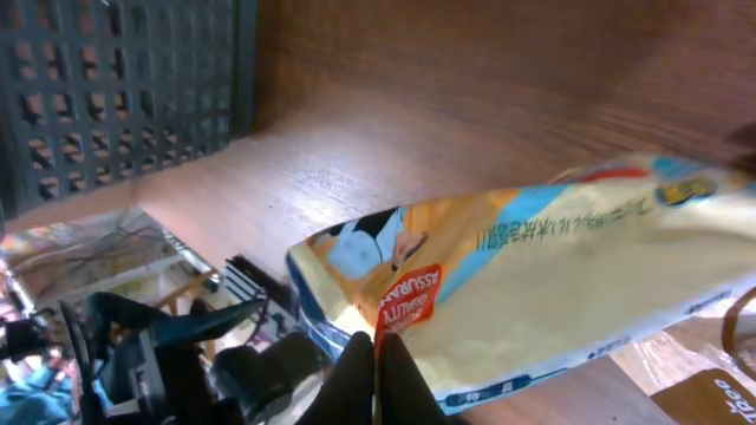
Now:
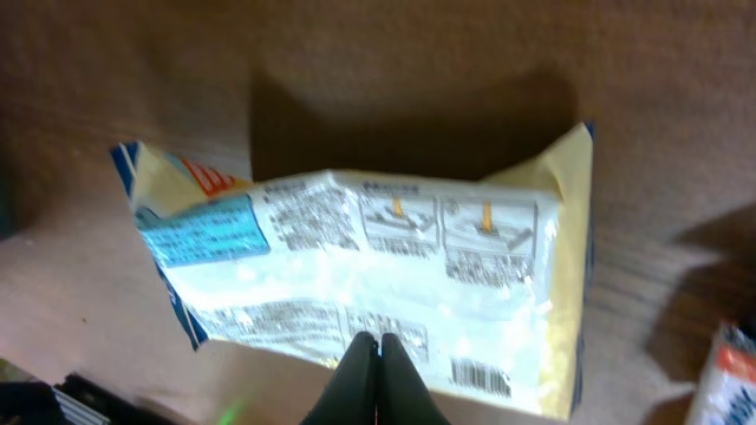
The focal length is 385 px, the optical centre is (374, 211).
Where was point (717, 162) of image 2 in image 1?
out of view
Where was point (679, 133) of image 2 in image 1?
[739, 70]
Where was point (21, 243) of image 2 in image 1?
[248, 143]
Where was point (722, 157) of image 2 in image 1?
out of view
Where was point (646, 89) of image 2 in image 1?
[721, 43]
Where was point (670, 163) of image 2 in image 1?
[731, 89]
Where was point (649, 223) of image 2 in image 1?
[713, 129]
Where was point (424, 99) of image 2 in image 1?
[579, 47]
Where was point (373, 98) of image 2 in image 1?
[546, 46]
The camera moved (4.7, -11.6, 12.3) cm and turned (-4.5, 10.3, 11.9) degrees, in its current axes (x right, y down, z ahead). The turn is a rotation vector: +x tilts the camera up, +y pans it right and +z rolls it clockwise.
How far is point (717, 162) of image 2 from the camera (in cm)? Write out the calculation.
In image 1: out of view, so can't triangulate
Depth by eye ≈ 13.1 cm
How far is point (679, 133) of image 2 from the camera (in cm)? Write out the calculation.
In image 1: (739, 70)
Lens distortion: small
With the camera's turn undone = (739, 70) rotated by (4.5, -10.3, -11.9) degrees = (602, -4)
Disparity in y = -4 − 133 = -137 px
Pixels from centre = -4 − 211 = -215 px
Depth = (focal length × move down − pixels from centre × move ahead) / disparity = (385 × (-11.6) − (-215) × 12.3) / (-137) = (-4466 − (-2644.5)) / (-137) = -1821.5 / (-137) = 13.3 cm
